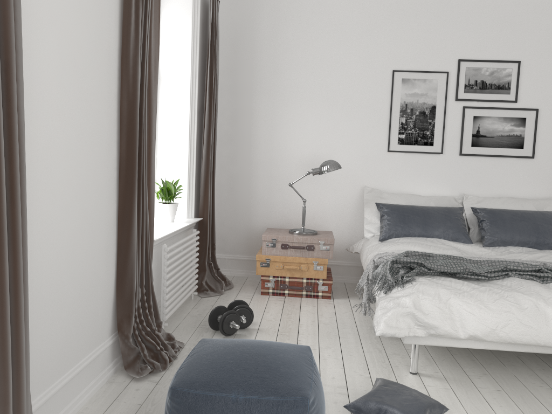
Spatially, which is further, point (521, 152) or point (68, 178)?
point (521, 152)

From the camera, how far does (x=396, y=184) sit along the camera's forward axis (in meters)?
4.87

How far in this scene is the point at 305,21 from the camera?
4.80 metres

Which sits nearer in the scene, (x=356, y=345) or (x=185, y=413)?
(x=185, y=413)

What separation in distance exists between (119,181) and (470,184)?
11.7ft

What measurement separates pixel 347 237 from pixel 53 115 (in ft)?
11.5

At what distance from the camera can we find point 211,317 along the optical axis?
3.32 meters

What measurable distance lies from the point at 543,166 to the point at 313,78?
8.01 feet

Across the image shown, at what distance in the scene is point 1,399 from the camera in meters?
1.40

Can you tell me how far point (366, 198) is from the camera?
15.4ft

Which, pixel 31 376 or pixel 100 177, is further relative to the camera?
pixel 100 177

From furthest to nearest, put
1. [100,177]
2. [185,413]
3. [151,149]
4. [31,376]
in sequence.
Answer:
[151,149], [100,177], [31,376], [185,413]

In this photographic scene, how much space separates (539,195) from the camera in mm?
4766

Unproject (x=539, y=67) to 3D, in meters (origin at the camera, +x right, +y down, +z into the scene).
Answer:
(2.57, -1.37, 4.67)

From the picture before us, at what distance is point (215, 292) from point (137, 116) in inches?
84.2

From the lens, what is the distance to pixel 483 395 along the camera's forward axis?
255 cm

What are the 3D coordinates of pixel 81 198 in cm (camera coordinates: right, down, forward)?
(-89, -4, 219)

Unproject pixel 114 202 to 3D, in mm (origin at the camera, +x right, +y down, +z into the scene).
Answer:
(-866, -22, 2556)

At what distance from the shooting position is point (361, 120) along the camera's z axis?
4837 mm

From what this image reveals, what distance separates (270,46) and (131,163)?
2.75 metres

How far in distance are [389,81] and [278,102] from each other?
1.13 meters

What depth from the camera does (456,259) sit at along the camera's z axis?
325cm

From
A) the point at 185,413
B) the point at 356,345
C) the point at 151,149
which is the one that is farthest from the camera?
the point at 356,345
